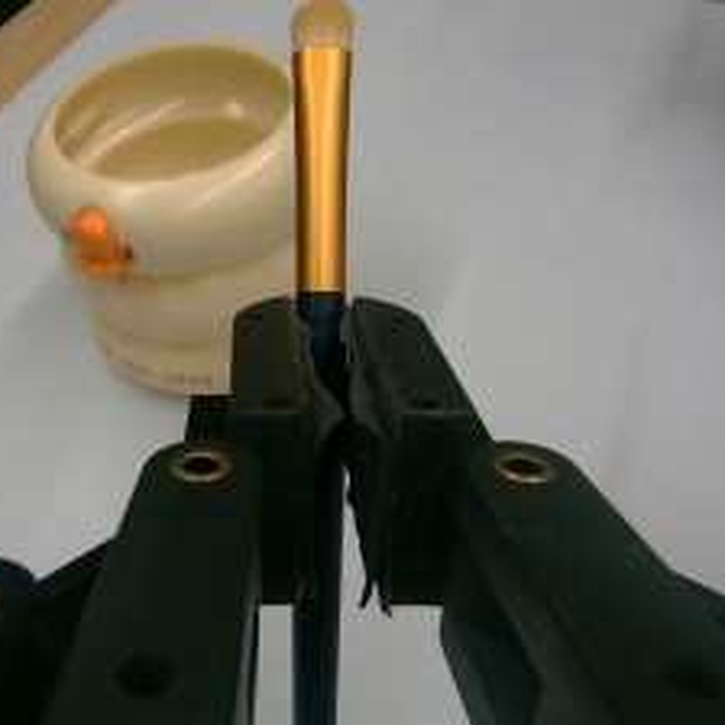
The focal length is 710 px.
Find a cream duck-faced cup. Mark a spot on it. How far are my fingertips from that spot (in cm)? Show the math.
Where the fingertips would meet: pixel (337, 401), depth ≈ 11.2 cm
Cream duck-faced cup: pixel (173, 208), depth ≈ 20.5 cm
Forward = object depth − fingertip depth = 20.5 − 11.2 = 9.3 cm
Right of the fingertips ≈ -4.0 cm
Down from the fingertips ≈ -5.5 cm
Straight-line distance = √(forward² + right² + down²) = √(9.3² + (-4.0)² + (-5.5)²) = 11.5 cm
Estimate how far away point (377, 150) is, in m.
0.37
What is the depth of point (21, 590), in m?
0.06
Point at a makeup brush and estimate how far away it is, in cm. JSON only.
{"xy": [322, 160], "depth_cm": 10.9}
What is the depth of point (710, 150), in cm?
34.1
